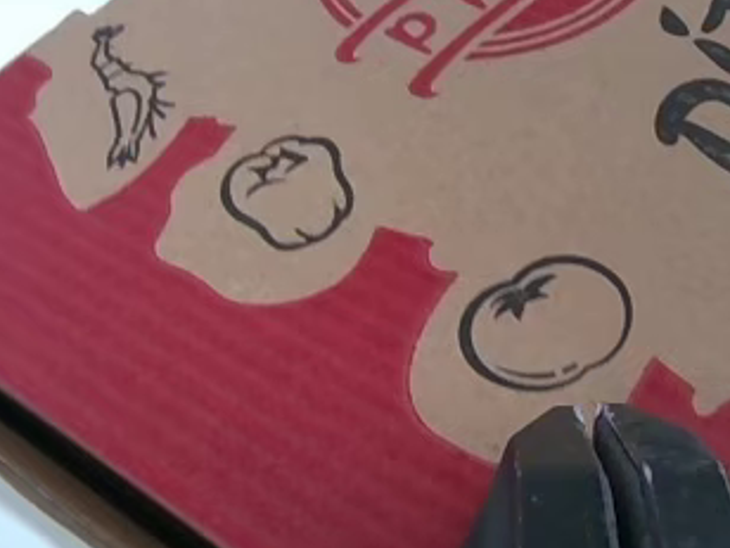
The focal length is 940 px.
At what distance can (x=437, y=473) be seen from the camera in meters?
0.107

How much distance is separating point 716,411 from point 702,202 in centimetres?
3.2

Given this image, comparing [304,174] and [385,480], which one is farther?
[304,174]

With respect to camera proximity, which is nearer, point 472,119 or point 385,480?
point 385,480

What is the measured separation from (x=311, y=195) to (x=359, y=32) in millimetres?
36

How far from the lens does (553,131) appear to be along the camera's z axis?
0.444ft

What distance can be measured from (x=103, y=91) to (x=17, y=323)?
46 millimetres

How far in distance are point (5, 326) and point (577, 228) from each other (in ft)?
0.264

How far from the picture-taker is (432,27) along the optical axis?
0.510ft

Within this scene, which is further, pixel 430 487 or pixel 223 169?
pixel 223 169

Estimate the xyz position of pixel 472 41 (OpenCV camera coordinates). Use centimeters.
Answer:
(1.8, -3.7, 15.1)

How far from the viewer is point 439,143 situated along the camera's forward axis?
0.139 metres

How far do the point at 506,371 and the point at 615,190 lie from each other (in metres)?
0.032

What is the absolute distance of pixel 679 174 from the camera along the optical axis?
0.413 feet

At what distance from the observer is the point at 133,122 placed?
157 millimetres

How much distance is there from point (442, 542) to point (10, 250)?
8.1cm

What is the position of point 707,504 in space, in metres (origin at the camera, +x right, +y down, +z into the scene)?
(0.027, 0.018, 0.070)

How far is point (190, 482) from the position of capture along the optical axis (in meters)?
0.115

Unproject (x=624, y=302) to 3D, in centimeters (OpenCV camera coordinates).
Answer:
(3.3, 0.4, 11.5)

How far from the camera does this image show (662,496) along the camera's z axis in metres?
0.070

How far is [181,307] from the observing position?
13.2 centimetres
